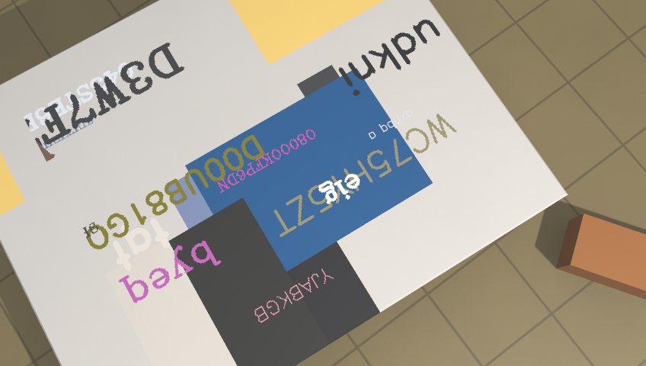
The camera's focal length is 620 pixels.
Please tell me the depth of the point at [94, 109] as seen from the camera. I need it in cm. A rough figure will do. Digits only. 26
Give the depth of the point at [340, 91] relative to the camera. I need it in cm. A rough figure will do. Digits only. 26
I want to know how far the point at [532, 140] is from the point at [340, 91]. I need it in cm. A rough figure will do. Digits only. 12
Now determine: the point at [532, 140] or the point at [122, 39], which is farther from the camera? point at [532, 140]
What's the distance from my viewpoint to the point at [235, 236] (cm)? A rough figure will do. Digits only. 24
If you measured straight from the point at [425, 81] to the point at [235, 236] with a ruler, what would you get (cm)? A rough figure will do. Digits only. 10
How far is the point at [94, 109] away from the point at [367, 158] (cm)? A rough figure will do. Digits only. 12
